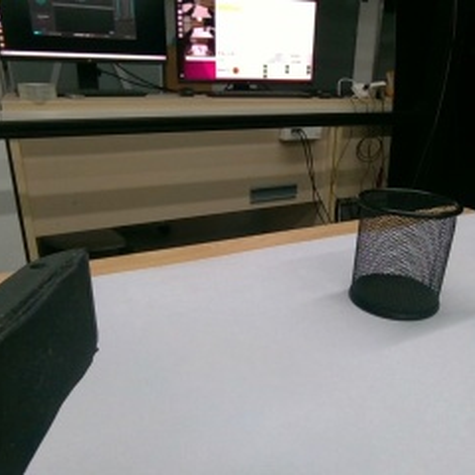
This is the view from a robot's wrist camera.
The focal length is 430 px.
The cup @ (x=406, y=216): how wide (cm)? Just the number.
7.5

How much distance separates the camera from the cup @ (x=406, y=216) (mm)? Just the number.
337

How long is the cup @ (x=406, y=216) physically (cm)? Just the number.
12.2

